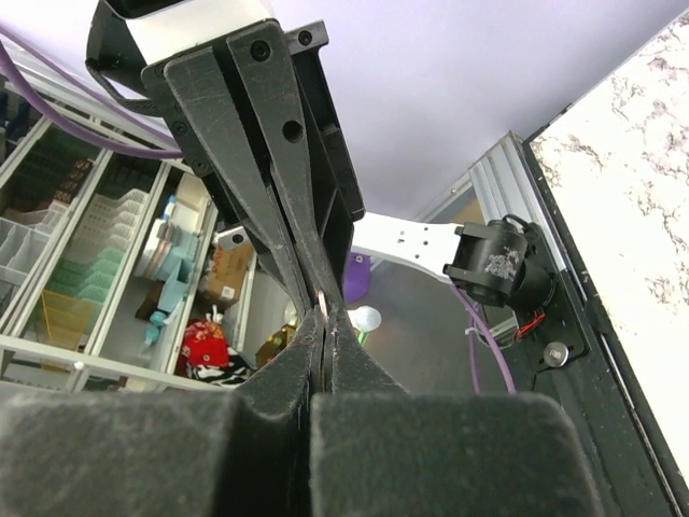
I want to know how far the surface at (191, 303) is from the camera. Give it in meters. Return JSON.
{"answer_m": 2.142}
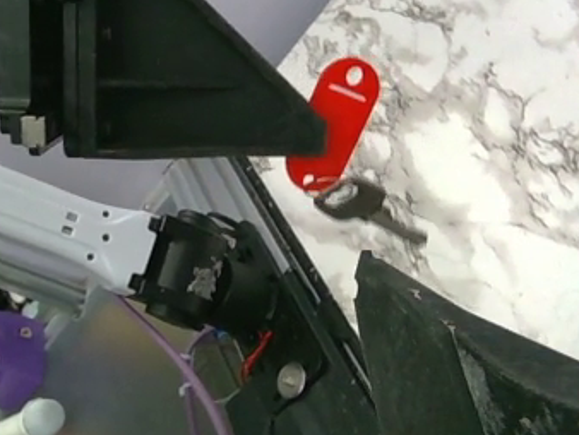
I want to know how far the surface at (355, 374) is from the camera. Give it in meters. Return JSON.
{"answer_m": 0.534}
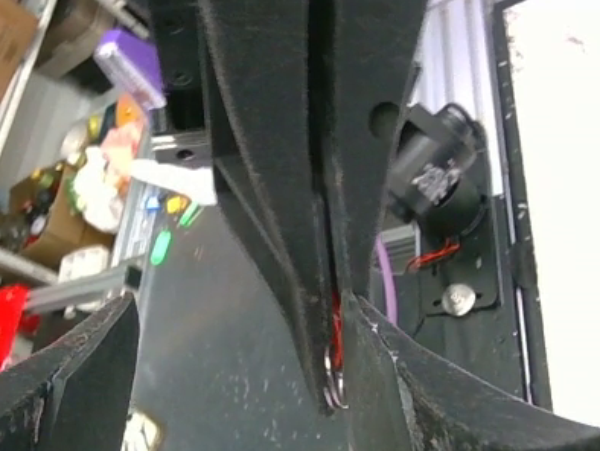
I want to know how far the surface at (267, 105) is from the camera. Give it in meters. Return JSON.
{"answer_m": 0.132}
